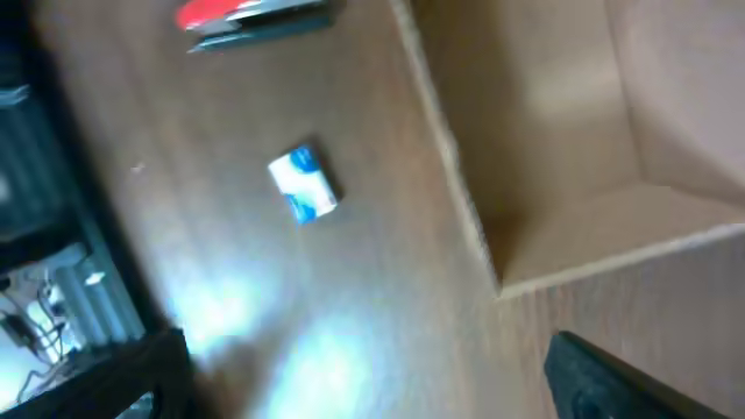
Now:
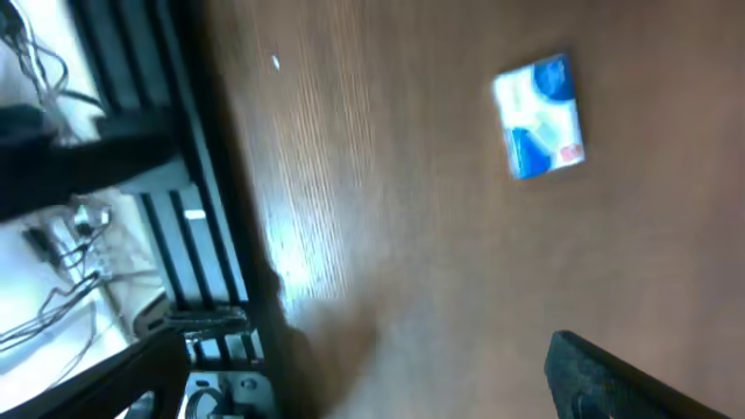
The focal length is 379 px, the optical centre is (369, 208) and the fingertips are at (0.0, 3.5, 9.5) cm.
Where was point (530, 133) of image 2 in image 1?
[297, 195]
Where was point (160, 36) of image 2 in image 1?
[52, 162]
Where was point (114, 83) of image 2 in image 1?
[24, 192]
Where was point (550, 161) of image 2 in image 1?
[313, 211]
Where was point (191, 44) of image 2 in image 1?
[76, 164]
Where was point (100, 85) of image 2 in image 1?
[14, 197]
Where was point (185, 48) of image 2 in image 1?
[71, 168]
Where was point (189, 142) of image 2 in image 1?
[80, 229]
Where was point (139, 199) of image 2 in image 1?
[52, 275]
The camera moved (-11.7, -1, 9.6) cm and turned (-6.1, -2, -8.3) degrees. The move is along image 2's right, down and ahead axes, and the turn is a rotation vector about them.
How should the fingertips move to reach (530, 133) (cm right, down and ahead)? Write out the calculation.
In image 1: (297, 195)
Lens distortion: small
Without the rotation = (297, 195) rotated by (6.1, 2, 8.3) degrees = (315, 145)
Shift in x = 315 - 530 = -215 px
Pixels from centre = 315 - 369 = -54 px
Depth = (focal length * move right - pixels from centre * move ahead) / shift = (379 * (-11.7) - (-54) * 9.6) / (-215) = (-4434.3 - (-518.4)) / (-215) = -3915.9 / (-215) = 18.2 cm
Right of the camera = (x - centre x) * depth / focal length = (530 - 369) * 18.2 / 379 = 7.7 cm
Down from the camera = (y - centre y) * depth / focal length = (133 - 208) * 18.2 / 379 = -3.6 cm
Offset = (right, down, depth) - fingertips = (7.7, -3.6, 18.2) - (0.0, 3.5, 9.5) = (7.7, -7.1, 8.7) cm
Between the fingers? no
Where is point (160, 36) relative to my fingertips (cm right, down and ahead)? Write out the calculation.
In image 1: (52, 162)
Lens distortion: small
Without the rotation = (52, 162) rotated by (6.1, 2, 8.3) degrees = (79, 78)
Shift in x = 79 - 160 = -81 px
Pixels from centre = 79 - 369 = -290 px
Depth = (focal length * move right - pixels from centre * move ahead) / shift = (379 * (-11.7) - (-290) * 9.6) / (-81) = (-4434.3 - (-2784)) / (-81) = -1650.3 / (-81) = 20.4 cm
Right of the camera ~ -11.4 cm
Down from the camera ~ -9.3 cm
Offset = (right, down, depth) - fingertips = (-11.4, -9.3, 20.4) - (0.0, 3.5, 9.5) = (-11.4, -12.8, 10.9) cm
Between the fingers? no
